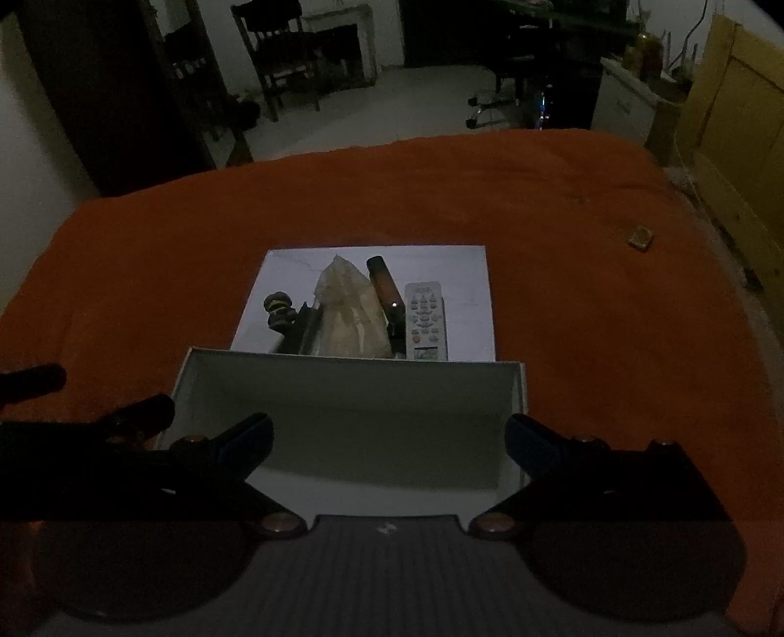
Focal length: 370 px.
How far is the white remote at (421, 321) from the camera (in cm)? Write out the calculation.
Real size ~ 5.1 cm
Edges: (406, 322), (445, 320)
Size in the image = sqrt((445 - 406)**2 + (322 - 320)**2) = 39 px
Distance from the camera = focal length * real size / size in the image = 370 * 5.1 / 39 = 48.4 cm
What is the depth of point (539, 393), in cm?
44.4
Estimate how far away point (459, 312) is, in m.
0.485
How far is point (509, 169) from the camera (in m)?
0.706
